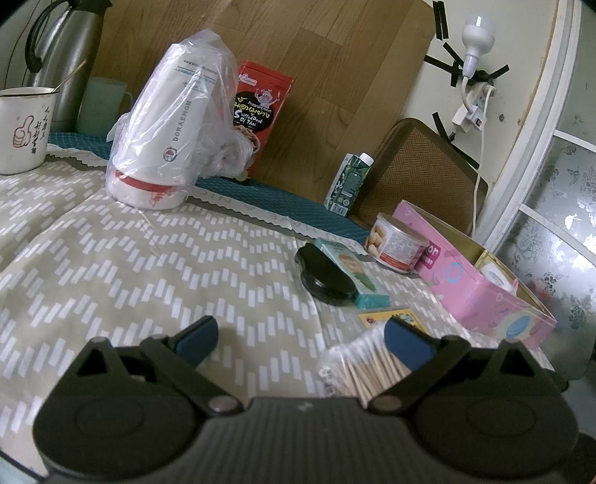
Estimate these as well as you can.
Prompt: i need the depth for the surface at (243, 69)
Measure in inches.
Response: 12.5

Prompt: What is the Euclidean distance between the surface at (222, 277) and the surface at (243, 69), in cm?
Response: 31.0

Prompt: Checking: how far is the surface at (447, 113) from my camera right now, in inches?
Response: 19.9

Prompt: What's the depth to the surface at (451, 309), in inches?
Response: 11.5

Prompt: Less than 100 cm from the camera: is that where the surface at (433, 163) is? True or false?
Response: True

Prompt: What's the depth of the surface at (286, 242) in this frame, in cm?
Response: 27.4

